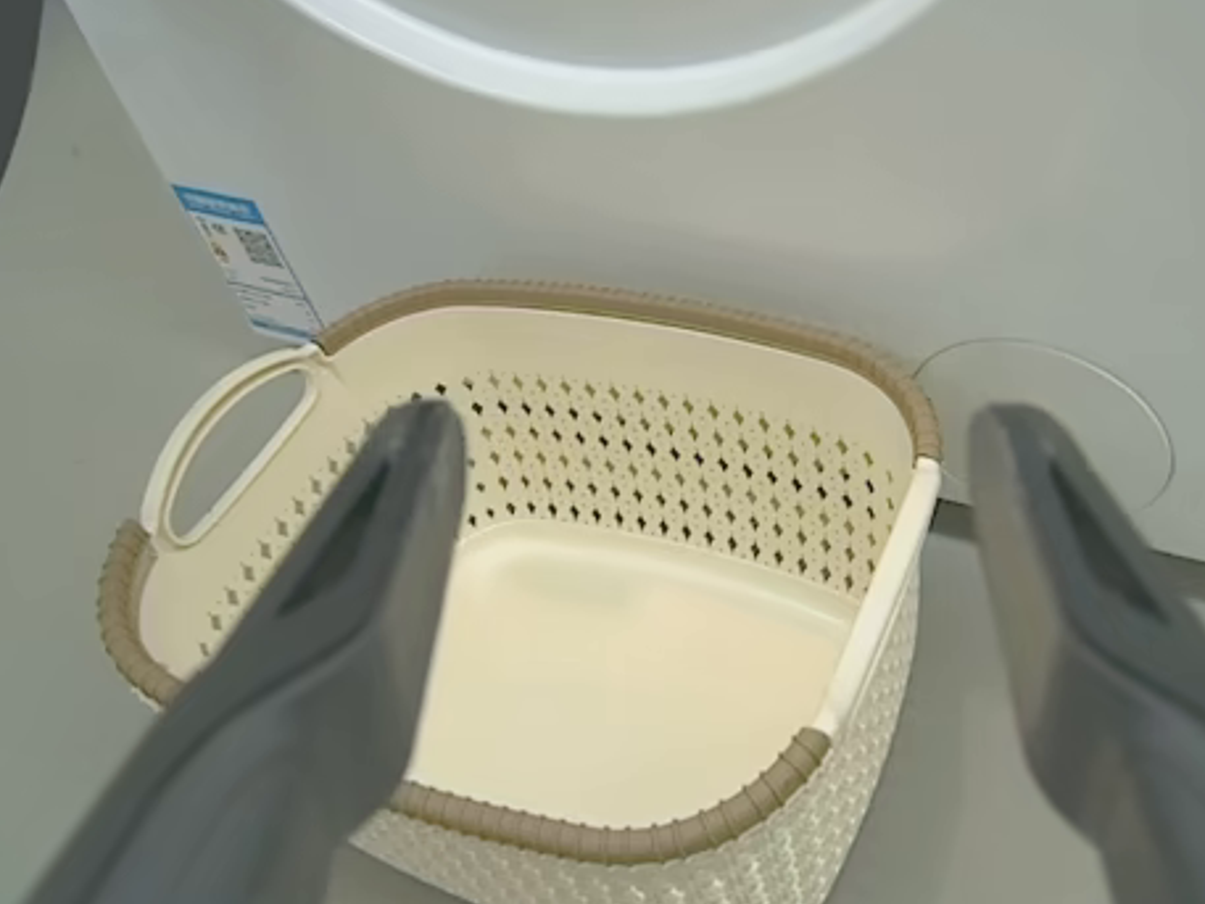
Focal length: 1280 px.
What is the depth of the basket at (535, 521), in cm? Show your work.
Physical span ≈ 24.4 cm
Edge pixels: (432, 883), (601, 290)
Span in the image = √((601 - 432)² + (883 - 290)²) = 617 px
Distance from the camera = focal length · physical span / span in the image = 1280 · 24.4 / 617 = 50.6 cm
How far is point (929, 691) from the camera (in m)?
0.525
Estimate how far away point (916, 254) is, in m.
0.477
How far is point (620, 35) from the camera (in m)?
0.487
